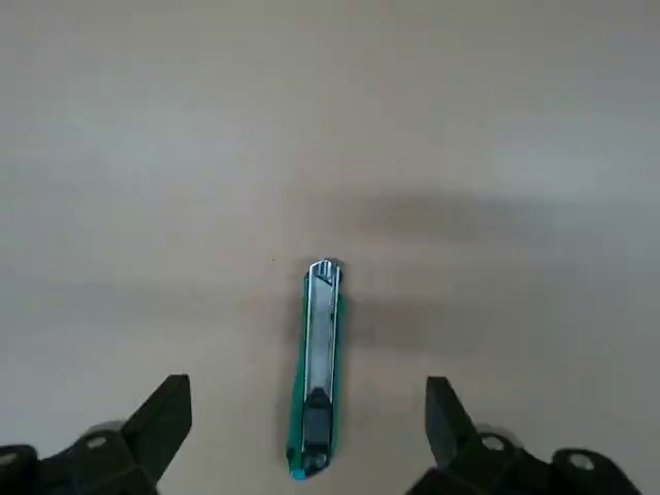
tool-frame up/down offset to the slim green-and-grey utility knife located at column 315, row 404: 7 centimetres down
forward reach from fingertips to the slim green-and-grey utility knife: 12 centimetres
